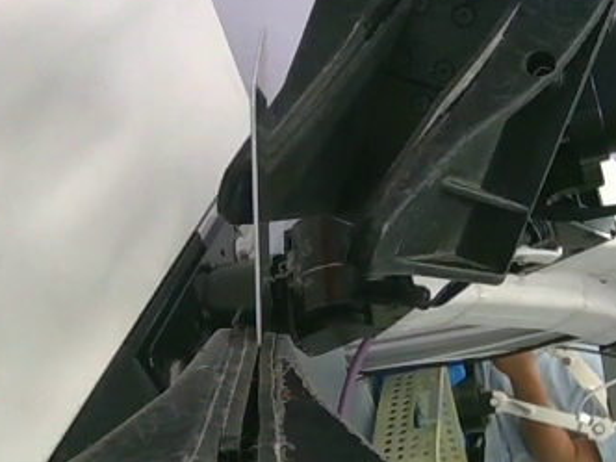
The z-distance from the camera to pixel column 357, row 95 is 220 mm.
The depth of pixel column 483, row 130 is 194 mm.
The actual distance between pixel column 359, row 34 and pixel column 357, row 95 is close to 18 mm.
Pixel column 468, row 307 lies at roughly 481 mm from the camera.
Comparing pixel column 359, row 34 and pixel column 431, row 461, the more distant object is pixel column 431, row 461.
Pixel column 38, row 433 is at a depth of 333 mm.
